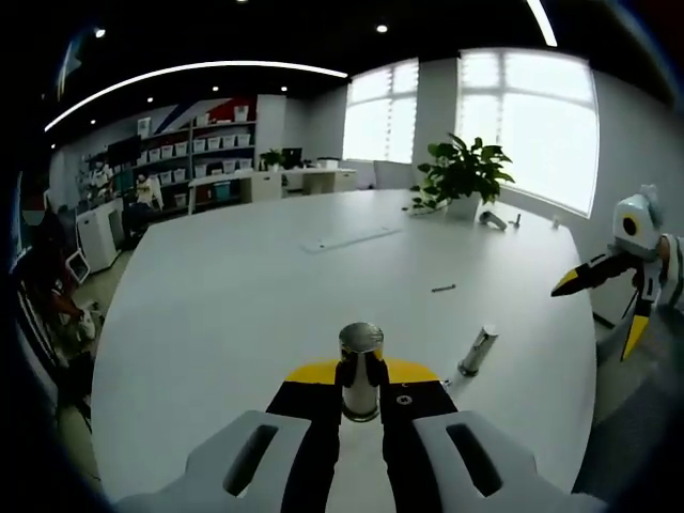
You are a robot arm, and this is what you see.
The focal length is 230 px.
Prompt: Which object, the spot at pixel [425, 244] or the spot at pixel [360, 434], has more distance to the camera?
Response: the spot at pixel [425, 244]

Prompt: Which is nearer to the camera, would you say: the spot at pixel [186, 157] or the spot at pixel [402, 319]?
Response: the spot at pixel [402, 319]

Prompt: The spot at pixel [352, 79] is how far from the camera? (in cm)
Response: 342.7 centimeters

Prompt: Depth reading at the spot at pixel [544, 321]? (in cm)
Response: 28.4 centimeters

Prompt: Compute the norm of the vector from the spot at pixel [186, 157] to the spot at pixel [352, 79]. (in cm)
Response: 374.6 centimeters

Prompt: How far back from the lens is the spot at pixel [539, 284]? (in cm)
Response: 39.7 centimeters

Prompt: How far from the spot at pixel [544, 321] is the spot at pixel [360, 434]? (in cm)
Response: 35.1 centimeters

